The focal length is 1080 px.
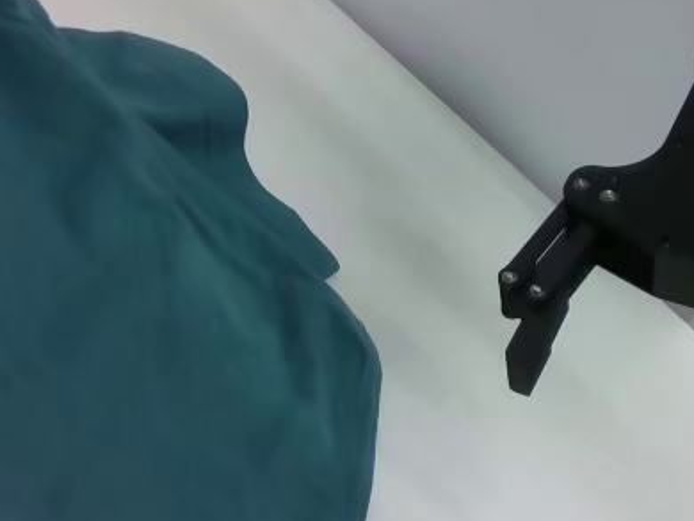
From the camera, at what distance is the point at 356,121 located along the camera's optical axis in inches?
25.39

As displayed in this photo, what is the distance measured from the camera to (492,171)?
0.729 m

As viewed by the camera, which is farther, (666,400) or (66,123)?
(666,400)

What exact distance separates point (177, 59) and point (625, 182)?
9.18 inches

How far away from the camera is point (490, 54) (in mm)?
750

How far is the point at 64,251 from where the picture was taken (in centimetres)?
38.2

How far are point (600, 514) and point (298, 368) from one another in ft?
0.563

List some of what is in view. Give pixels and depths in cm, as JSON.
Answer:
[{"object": "shirt", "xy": [43, 381], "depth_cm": 33.4}]

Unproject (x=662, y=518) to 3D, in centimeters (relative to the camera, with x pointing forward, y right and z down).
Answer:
(52.9, 15.6, 12.7)

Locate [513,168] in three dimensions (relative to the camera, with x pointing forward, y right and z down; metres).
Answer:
(0.760, 0.117, -0.065)

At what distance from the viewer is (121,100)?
453mm

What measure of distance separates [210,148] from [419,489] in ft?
0.568

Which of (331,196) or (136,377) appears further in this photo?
(331,196)

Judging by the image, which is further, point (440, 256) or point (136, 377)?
point (440, 256)

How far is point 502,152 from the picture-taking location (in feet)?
2.523

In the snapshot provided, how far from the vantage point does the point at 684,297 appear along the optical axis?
1.141 feet

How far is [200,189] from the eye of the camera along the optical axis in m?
0.446

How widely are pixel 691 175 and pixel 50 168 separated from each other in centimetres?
23.1
